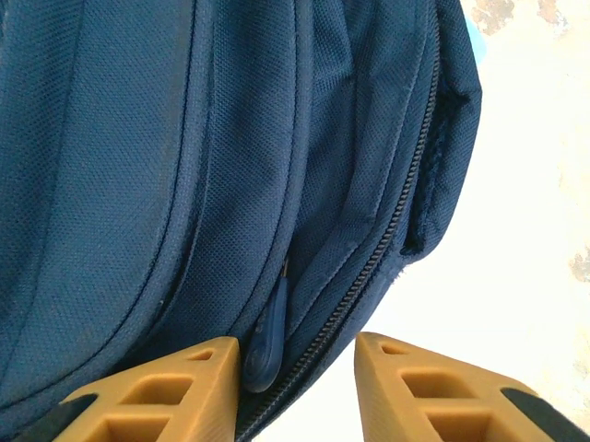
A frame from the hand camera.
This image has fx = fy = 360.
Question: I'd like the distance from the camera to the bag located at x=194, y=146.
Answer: roughly 8.4 cm

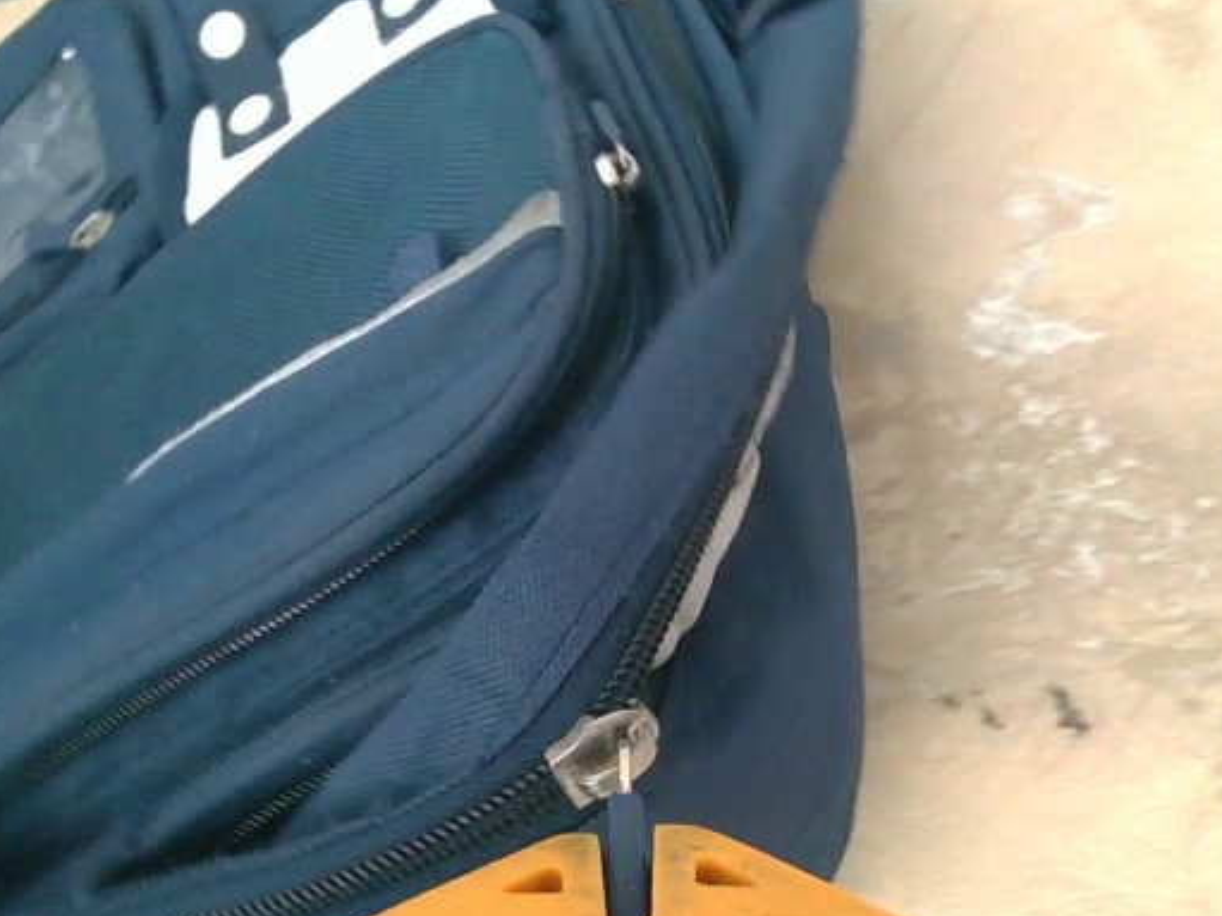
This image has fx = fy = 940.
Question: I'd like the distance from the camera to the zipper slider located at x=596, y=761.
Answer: roughly 10.9 cm

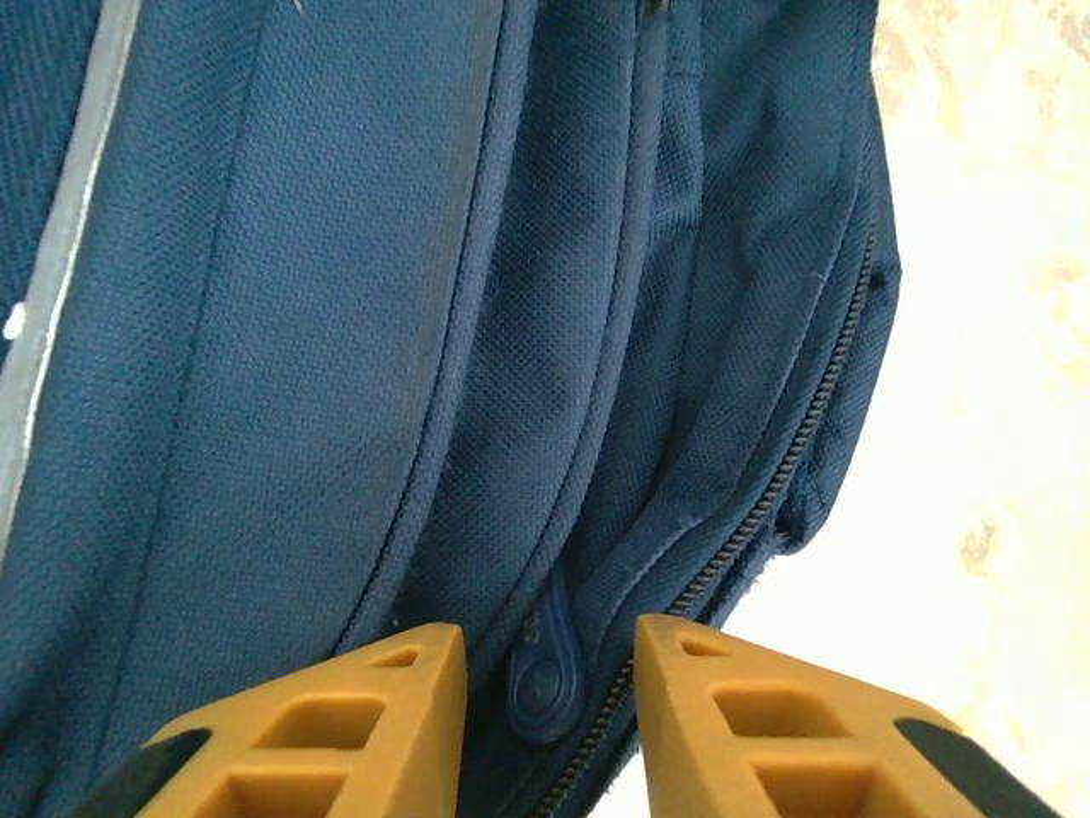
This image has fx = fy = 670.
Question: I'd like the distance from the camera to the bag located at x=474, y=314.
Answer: roughly 10.2 cm

